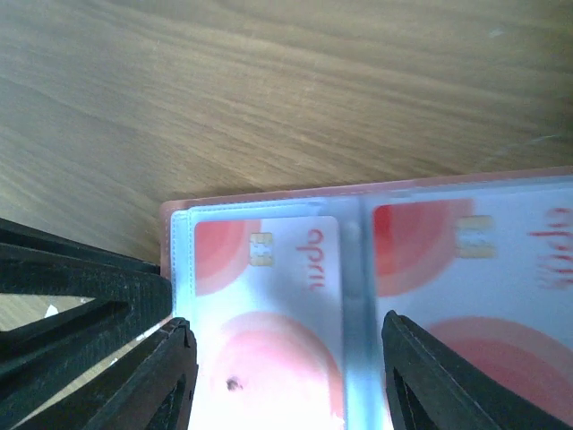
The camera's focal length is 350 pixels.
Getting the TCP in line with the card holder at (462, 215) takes 0.05 m right and 0.03 m up.
